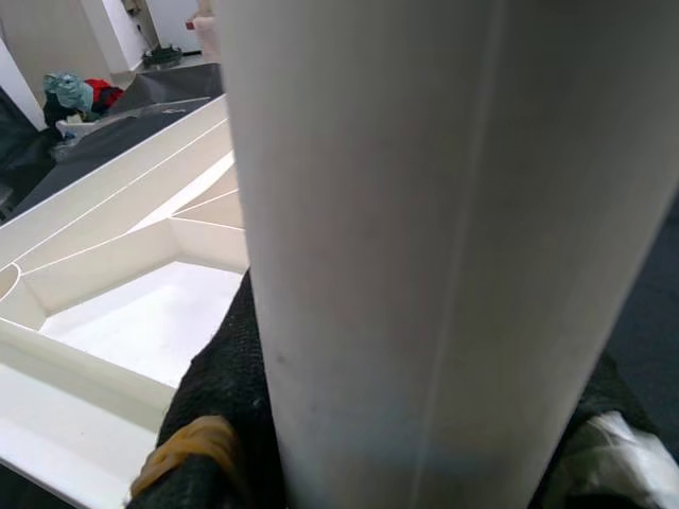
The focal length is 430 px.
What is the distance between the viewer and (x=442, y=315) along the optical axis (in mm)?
62

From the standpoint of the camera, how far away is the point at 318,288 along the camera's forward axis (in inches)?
2.51

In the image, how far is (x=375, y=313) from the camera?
63mm

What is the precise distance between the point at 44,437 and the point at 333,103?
8.47 inches

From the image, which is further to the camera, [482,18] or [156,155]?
[156,155]

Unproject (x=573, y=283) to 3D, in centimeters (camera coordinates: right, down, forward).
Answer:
(3.3, 0.5, 6.0)

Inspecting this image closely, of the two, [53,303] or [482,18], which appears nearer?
[482,18]

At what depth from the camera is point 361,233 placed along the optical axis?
6.2cm

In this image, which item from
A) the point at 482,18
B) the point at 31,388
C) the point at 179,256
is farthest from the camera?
the point at 179,256

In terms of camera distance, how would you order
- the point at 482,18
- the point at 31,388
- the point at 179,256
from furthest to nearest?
the point at 179,256
the point at 31,388
the point at 482,18

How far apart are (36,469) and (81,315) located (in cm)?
11.1

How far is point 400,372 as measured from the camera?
64 millimetres

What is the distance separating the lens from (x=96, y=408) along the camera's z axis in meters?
0.20

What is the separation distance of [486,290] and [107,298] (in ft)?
0.91

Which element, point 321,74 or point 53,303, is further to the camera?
point 53,303

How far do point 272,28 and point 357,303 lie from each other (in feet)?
0.14

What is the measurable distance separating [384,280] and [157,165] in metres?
0.36

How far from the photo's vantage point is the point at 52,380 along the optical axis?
217mm

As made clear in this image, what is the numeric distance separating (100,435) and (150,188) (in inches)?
8.74

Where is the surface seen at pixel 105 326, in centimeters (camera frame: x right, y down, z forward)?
(-14.0, 4.6, 25.7)

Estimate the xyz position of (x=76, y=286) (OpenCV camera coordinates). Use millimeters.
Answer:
(-169, 24, 276)

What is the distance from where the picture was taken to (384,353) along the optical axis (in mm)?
64

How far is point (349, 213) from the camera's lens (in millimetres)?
62
